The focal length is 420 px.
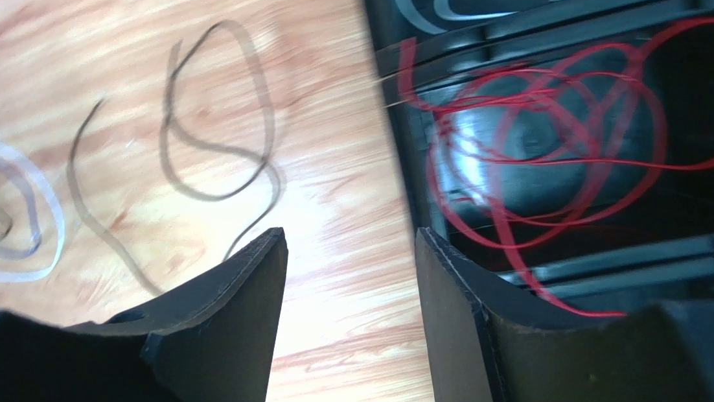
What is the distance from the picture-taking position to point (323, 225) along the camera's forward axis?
0.985 ft

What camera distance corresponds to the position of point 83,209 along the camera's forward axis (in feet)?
1.045

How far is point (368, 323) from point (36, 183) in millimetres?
279

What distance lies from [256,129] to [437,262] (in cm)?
21.5

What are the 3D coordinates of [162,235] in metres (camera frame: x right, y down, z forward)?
(-0.148, 0.026, 0.315)

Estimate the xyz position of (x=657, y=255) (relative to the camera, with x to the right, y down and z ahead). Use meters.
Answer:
(0.145, 0.026, 0.202)

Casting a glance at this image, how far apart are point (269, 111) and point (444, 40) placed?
13.8 centimetres

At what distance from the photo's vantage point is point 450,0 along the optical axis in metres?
0.261

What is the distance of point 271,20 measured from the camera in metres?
0.277

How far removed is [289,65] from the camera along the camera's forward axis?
282mm

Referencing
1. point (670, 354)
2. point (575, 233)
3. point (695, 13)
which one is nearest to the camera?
point (670, 354)

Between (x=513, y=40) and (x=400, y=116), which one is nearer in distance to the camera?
(x=513, y=40)

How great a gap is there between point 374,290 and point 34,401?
274 mm

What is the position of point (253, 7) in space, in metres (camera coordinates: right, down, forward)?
(-0.070, -0.131, 0.277)

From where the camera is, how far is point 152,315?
0.073 meters

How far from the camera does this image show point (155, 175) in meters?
0.307

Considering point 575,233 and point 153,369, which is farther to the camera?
point 575,233

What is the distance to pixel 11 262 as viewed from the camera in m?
0.334

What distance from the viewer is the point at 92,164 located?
31.1 cm

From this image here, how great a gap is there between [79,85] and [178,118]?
0.080 metres

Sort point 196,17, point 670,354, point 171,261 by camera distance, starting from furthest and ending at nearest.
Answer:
point 171,261, point 196,17, point 670,354

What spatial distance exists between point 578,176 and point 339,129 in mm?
160
